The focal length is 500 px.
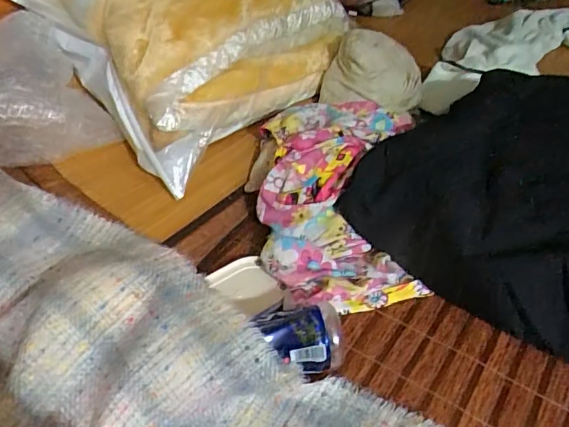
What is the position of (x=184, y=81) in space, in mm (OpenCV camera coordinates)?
(-128, -168, 638)

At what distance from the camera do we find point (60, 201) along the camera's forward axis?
0.622 m

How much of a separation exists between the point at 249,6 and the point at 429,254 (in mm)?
426

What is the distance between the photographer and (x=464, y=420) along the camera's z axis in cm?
48.2

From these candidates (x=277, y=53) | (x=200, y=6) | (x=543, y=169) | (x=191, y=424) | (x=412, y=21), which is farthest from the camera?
(x=412, y=21)

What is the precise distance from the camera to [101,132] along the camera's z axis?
2.307 feet

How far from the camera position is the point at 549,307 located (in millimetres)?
531

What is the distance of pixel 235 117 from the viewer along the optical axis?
69.6 cm

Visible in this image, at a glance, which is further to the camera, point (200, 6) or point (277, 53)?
point (277, 53)

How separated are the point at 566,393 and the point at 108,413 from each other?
1.439 ft

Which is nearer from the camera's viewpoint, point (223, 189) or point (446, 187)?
point (446, 187)

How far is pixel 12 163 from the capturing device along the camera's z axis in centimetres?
64.5

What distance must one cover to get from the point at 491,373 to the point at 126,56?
57.3 cm

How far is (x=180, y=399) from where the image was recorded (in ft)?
1.507

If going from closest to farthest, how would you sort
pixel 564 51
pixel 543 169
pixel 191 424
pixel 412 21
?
1. pixel 191 424
2. pixel 543 169
3. pixel 564 51
4. pixel 412 21

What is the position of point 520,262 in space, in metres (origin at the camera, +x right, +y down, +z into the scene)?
(0.253, 0.053, 0.537)

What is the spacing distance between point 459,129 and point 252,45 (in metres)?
0.310

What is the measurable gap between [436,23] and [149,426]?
1061mm

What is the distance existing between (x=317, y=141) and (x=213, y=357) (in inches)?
12.09

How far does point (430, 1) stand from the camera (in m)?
1.167

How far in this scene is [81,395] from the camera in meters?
0.459

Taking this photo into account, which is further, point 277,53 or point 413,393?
point 277,53

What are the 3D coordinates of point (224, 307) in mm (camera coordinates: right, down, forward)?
(-60, 95, 505)
